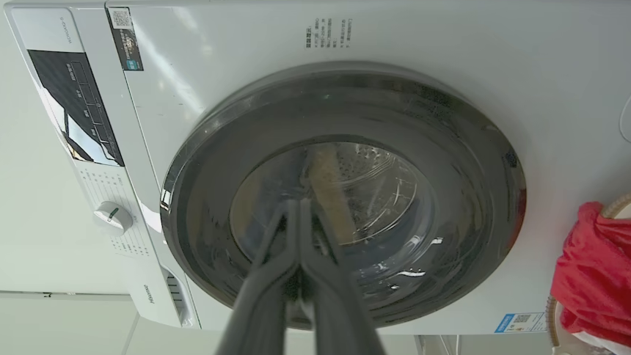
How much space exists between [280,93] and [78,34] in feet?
0.752

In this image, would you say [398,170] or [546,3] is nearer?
[546,3]

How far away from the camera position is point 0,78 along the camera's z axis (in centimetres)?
99.7

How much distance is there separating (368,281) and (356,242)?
0.069m

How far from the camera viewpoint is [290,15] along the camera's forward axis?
367 mm

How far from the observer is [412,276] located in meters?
0.589

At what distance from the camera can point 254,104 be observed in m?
0.371

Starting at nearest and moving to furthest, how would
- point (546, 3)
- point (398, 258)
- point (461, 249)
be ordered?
point (546, 3) < point (461, 249) < point (398, 258)

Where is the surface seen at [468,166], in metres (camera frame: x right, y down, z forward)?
(0.178, -0.014, 0.435)

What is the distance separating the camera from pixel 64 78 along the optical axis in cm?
41.2

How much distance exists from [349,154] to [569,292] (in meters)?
0.364

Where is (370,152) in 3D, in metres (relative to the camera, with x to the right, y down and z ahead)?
(0.074, -0.034, 0.504)

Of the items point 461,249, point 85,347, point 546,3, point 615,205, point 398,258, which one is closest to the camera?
point 546,3

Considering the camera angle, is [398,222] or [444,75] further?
[398,222]

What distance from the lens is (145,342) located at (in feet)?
4.679

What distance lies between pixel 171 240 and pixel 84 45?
262 millimetres

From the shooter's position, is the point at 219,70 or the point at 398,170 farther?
the point at 398,170

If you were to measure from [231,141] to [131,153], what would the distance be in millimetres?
158

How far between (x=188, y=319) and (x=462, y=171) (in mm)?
572

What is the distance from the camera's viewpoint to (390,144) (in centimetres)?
43.4

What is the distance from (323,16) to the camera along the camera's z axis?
369mm

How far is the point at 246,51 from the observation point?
386 millimetres

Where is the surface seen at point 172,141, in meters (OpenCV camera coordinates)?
(-0.182, -0.046, 0.450)
